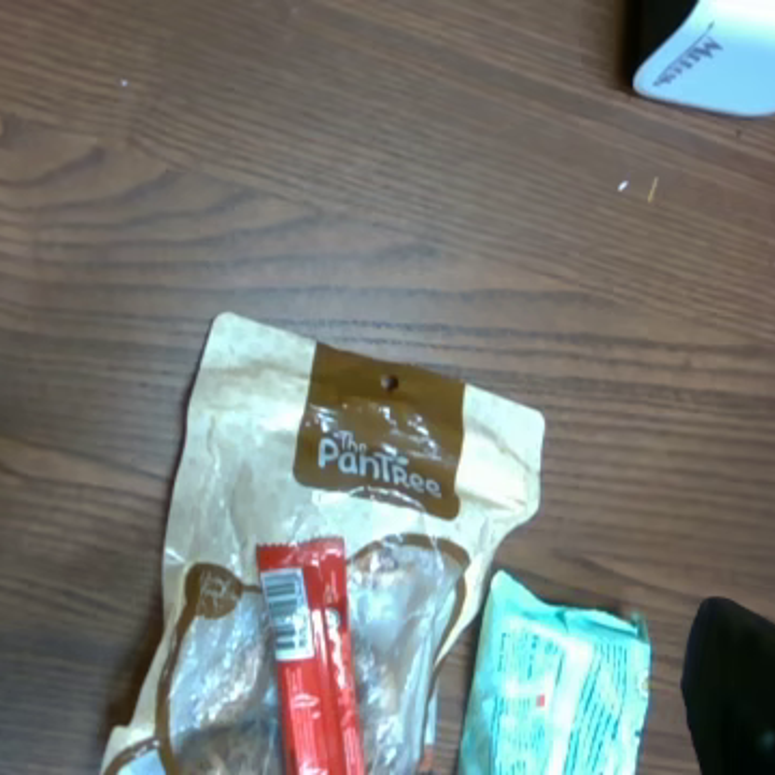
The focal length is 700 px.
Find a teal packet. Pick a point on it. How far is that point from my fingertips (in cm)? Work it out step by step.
Where the fingertips would meet: pixel (300, 637), depth: about 9.5 cm
Teal packet: pixel (565, 657), depth: about 28.7 cm
Forward = object depth - fingertip depth = 28.7 - 9.5 = 19.2 cm
Right of the fingertips: about 10.7 cm
Down from the fingertips: about 7.7 cm
Total distance = sqrt(forward^2 + right^2 + down^2) = sqrt(19.2^2 + 10.7^2 + 7.7^2) = 23.3 cm
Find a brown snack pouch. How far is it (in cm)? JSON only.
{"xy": [349, 448], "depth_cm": 27.2}
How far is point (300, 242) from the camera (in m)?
0.296
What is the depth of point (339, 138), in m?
0.302
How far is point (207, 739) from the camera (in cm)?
26.0
